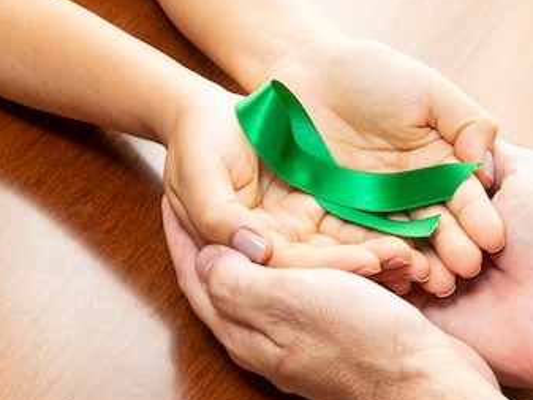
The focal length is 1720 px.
**At what distance from the camera does the green ribbon appear? Roughly is fine.**
Roughly 34 in from the viewpoint.

**Guess how far the spot at 196,166 is from the lens. Roughly is fine.**
I'd estimate 33 in.

**Would you say the spot at 438,290 sits under 23 in away from the camera?**
no

**Any idea how far the green ribbon at pixel 332,179 is from the spot at 283,147? Roughly is fine.**
Best guess: 1 in.

